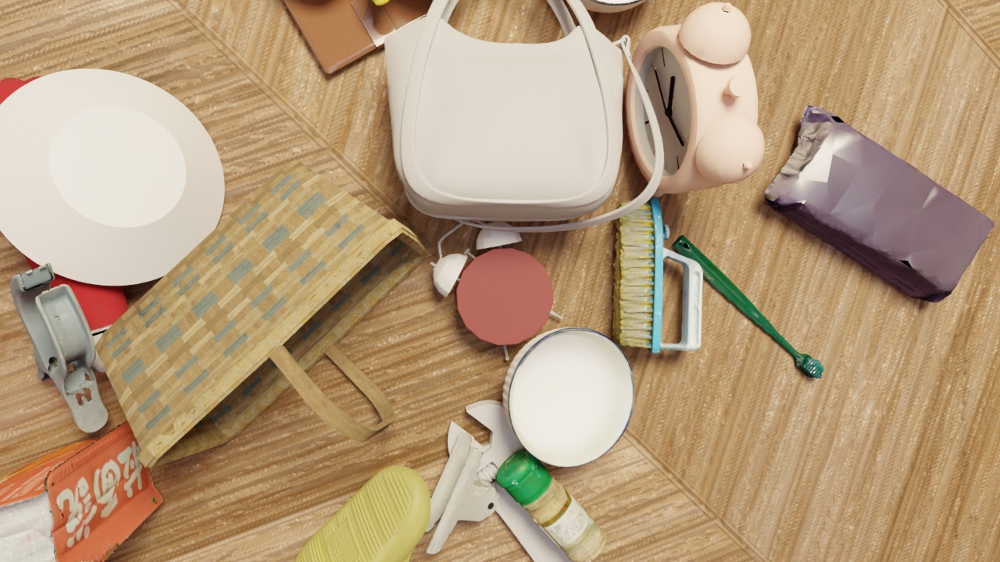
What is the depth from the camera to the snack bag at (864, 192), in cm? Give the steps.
Edge pixels: (791, 153), (967, 267)
Real size parallel to the image plane ≈ 19.1 cm
Size in pixels = √((967 − 791)² + (267 − 153)²) = 210 px
Focal length ≈ 720 px
Distance = focal length × real size ÷ size in pixels = 720 × 19.1 ÷ 210 = 65.5 cm
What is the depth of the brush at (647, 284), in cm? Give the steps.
Edge pixels: (657, 198), (654, 353)
Real size parallel to the image plane ≈ 13.8 cm
Size in pixels = √((657 − 654)² + (353 − 198)²) = 155 px
Distance = focal length × real size ÷ size in pixels = 720 × 13.8 ÷ 155 = 64.1 cm
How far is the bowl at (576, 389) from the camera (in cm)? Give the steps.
Edge pixels: (568, 327), (568, 467)
Real size parallel to the image plane ≈ 12.2 cm
Size in pixels = 467 − 327 = 140 px
Distance = focal length × real size ÷ size in pixels = 720 × 12.2 ÷ 140 = 62.7 cm
